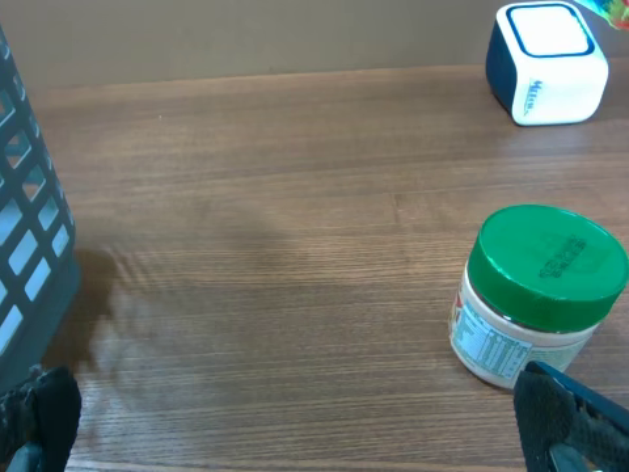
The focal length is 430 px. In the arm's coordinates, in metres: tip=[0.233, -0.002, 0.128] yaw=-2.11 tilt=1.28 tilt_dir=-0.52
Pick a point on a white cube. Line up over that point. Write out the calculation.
White cube: pixel (548, 63)
Going straight down, the gripper lands: below the picture
Offset right in the picture ≈ 0.237 m
Offset up in the picture ≈ 0.373 m
Picture right, in the arm's axes = (cos(yaw), sin(yaw)) = (cos(-2.11), sin(-2.11)) = (-0.513, -0.858)
Picture up, in the arm's axes = (-sin(yaw), cos(yaw)) = (0.858, -0.513)
Move = offset right × picture right + offset up × picture up = 0.237 × (-0.513, -0.858) + 0.373 × (0.858, -0.513) = (0.198, -0.395) m
Target = tip + move = (0.233, -0.002) + (0.198, -0.395) = (0.431, -0.397) m
Length of the move = √(0.198² + (-0.395)²) = 0.442 m
Lined up before moving (within 0.02 m)? 0.442 ≥ 0.02, so no
